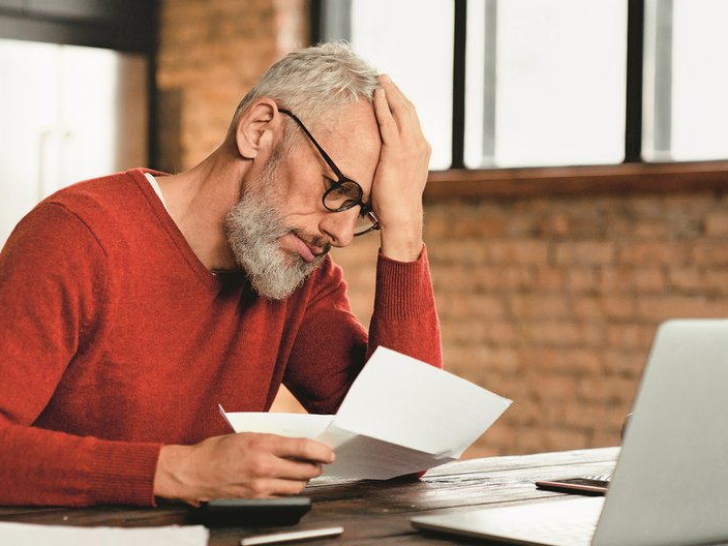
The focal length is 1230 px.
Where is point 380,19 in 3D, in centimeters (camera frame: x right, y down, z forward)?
(6, -101, 492)

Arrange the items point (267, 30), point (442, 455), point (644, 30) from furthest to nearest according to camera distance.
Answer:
1. point (267, 30)
2. point (644, 30)
3. point (442, 455)

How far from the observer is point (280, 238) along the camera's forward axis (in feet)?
5.81

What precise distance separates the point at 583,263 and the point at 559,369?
0.37 metres

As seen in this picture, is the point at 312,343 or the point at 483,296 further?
the point at 483,296

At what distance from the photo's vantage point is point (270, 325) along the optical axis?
190cm

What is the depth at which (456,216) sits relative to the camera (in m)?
4.52

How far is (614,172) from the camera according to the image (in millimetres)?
3994

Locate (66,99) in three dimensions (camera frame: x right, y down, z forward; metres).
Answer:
(-1.22, -0.71, 5.05)

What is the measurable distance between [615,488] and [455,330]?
11.0 ft

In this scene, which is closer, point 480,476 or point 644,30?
point 480,476

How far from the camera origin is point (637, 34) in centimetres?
401

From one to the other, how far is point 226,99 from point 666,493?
4244 mm

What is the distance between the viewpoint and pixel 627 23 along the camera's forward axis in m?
4.03

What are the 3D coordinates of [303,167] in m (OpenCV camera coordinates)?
(-0.09, -0.15, 1.76)

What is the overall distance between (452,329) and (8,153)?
189cm

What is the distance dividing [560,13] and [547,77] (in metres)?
0.22

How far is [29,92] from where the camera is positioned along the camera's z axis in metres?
4.93

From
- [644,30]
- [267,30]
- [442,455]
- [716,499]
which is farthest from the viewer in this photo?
[267,30]

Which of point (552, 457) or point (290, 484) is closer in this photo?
point (290, 484)

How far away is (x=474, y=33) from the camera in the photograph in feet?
14.9

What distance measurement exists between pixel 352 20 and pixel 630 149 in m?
1.51

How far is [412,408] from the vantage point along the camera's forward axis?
1.43 meters
